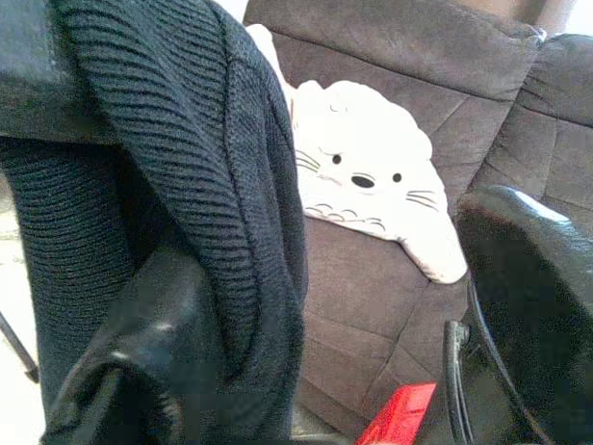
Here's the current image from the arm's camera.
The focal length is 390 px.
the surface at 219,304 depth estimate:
6.7 cm
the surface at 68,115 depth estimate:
6.5 cm
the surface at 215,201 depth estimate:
6.6 cm
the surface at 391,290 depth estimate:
68.5 cm
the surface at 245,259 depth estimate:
7.2 cm
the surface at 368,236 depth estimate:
76.4 cm
